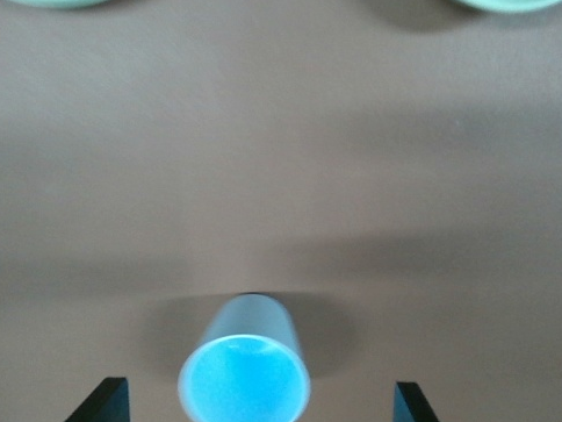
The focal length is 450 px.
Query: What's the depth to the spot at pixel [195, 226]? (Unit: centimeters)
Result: 33.5
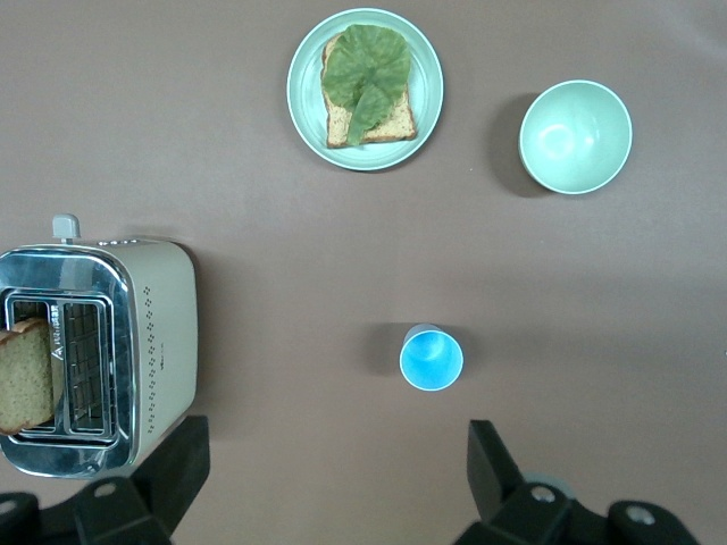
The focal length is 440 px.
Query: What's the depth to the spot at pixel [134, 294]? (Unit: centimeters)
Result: 45.5
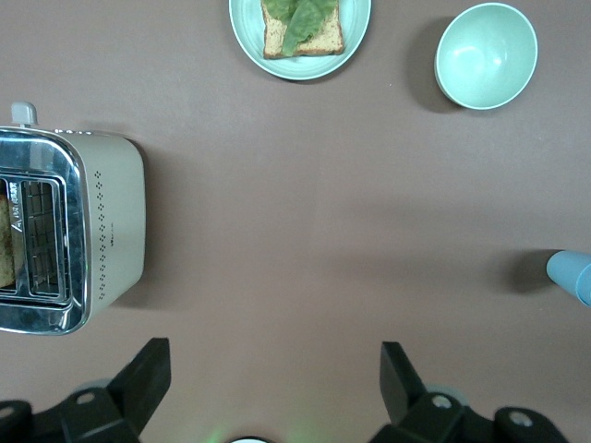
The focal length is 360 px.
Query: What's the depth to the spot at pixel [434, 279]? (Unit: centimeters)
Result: 60.5
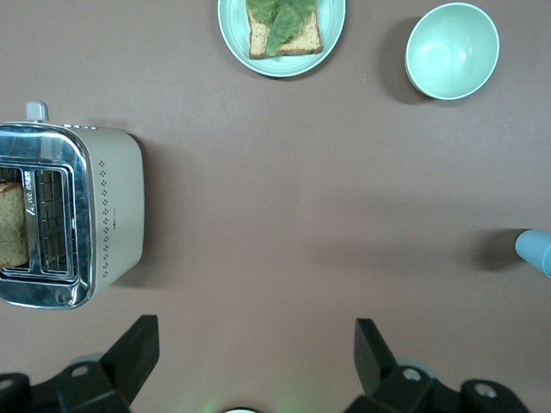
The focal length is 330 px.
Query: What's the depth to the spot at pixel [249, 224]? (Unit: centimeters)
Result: 60.8
